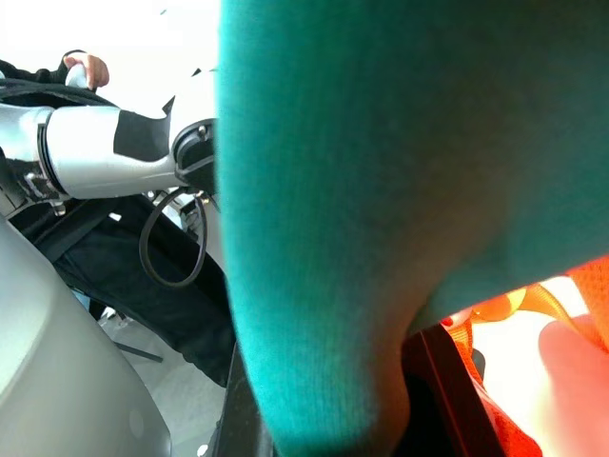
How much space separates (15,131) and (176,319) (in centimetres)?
66.9

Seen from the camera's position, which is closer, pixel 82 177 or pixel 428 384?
pixel 428 384

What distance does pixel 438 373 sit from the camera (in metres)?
0.063

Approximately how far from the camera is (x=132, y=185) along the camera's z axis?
0.936 feet

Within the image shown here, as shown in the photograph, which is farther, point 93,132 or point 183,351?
point 183,351

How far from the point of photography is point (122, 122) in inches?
10.88

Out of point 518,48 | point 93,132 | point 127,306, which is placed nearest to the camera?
point 518,48

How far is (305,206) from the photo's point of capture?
51 millimetres

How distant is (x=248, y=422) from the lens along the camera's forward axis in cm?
6.1

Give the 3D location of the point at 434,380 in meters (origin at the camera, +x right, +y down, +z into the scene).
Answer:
(0.023, 0.026, 0.063)

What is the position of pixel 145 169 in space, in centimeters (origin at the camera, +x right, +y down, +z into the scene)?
(-11.4, -4.3, 27.6)

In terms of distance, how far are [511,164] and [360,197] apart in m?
0.024

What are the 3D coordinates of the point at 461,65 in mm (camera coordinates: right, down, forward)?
(21, -22, 49)

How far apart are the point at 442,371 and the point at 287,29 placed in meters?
0.058

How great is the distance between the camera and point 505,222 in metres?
0.061

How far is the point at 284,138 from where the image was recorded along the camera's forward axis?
0.161 feet

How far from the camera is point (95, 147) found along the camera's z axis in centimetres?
27.1

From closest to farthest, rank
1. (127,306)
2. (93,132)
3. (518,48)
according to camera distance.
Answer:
(518,48) → (93,132) → (127,306)

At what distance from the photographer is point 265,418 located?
0.059 metres

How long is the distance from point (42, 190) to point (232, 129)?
293 millimetres

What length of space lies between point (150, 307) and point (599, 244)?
2.917 ft

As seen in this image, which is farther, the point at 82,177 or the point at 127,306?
the point at 127,306

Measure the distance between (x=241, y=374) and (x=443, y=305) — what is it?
3.8 centimetres
